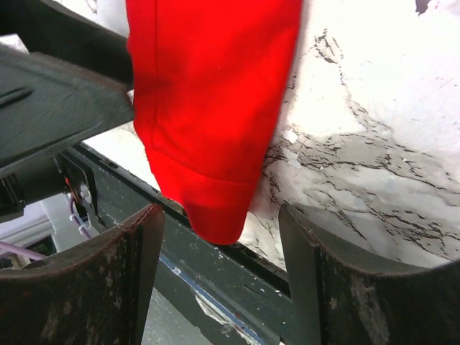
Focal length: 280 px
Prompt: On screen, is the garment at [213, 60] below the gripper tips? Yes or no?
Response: No.

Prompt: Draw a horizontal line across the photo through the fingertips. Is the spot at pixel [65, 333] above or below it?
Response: Below.

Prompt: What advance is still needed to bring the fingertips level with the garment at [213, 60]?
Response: 3.9cm.

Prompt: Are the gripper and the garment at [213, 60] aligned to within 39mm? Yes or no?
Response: No.

